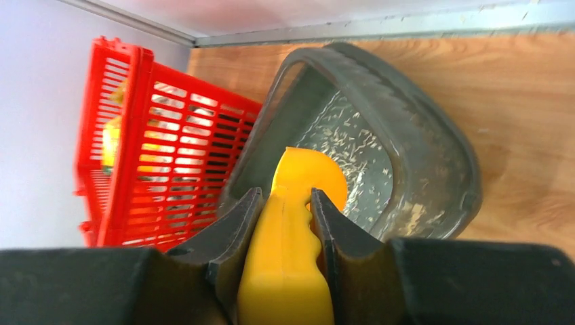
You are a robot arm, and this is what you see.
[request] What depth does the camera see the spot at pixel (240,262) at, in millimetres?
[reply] 81
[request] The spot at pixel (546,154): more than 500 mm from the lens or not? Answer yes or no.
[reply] no
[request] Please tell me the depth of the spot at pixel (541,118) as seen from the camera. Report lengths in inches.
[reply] 9.5
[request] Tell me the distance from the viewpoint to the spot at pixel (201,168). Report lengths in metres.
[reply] 0.449
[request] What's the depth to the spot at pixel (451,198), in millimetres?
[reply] 218
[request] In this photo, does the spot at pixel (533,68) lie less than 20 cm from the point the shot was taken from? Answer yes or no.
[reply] no
